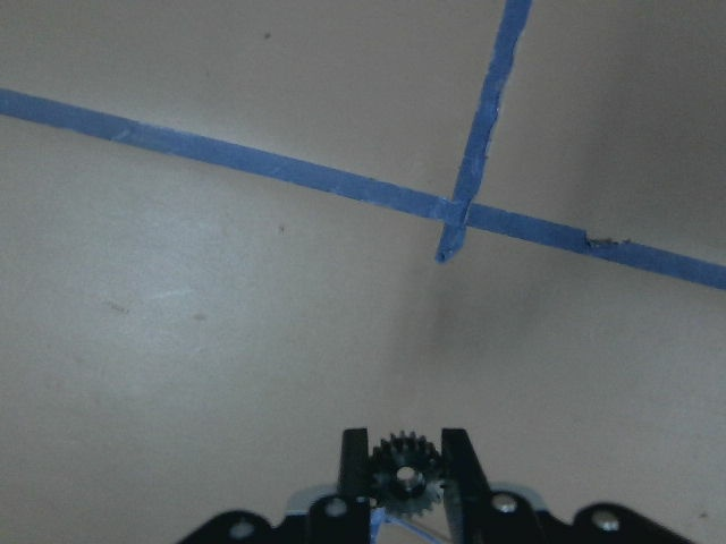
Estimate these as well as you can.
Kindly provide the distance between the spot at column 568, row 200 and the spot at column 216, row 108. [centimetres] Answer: ~15.0 centimetres
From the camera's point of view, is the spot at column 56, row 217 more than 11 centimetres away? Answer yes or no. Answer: yes
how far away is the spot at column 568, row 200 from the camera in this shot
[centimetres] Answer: ~22.1 centimetres
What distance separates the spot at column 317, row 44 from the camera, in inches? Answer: ~8.2 inches
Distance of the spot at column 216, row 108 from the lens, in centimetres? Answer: ~21.2 centimetres
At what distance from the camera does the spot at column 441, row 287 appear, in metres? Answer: ~0.226 metres
